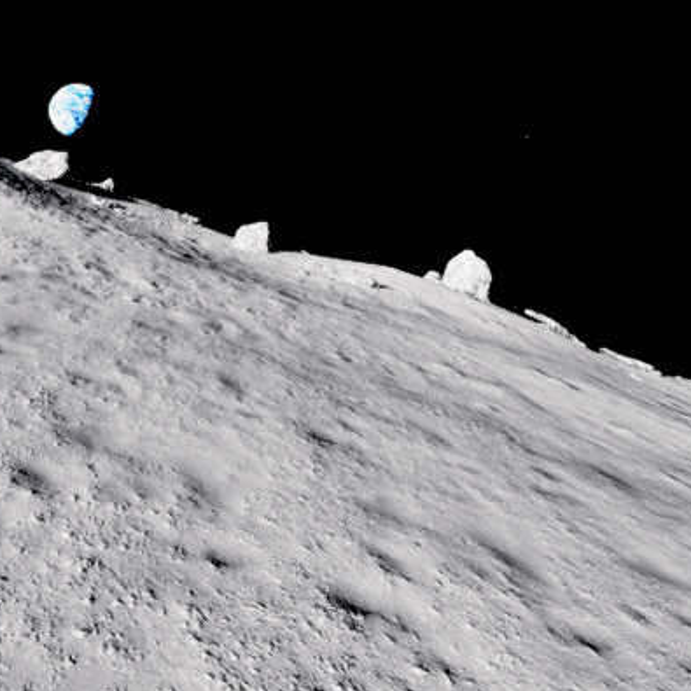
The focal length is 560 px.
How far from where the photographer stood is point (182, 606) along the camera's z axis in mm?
4775

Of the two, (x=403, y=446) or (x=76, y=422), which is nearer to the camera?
(x=76, y=422)

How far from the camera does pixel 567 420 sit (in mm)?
16180

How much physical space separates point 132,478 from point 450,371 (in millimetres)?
12991

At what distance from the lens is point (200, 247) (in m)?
35.8

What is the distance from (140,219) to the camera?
38329 mm

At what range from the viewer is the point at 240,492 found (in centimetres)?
699

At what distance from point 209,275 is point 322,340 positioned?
7.86m

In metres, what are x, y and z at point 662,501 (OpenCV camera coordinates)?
(6.32, 3.13, 11.67)

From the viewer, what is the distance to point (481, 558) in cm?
730

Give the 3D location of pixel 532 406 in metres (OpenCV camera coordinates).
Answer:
(5.37, 1.78, 16.62)

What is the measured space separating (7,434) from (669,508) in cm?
1166

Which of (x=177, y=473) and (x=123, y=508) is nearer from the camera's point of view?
(x=123, y=508)

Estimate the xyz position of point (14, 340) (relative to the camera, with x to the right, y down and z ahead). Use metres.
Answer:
(-5.85, -0.09, 9.51)

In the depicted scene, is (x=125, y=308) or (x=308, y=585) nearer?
(x=308, y=585)

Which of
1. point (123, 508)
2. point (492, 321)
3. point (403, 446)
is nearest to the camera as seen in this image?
point (123, 508)

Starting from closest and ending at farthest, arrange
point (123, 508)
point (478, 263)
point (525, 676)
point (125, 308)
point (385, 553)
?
point (525, 676) < point (123, 508) < point (385, 553) < point (125, 308) < point (478, 263)

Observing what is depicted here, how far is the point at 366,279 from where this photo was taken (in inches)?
1315

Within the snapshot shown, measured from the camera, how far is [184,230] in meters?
41.0

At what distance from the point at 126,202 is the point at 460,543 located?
42370 mm

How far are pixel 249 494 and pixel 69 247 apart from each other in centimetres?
1610

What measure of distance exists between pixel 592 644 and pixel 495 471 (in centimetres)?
445

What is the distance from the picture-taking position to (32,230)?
2048 cm
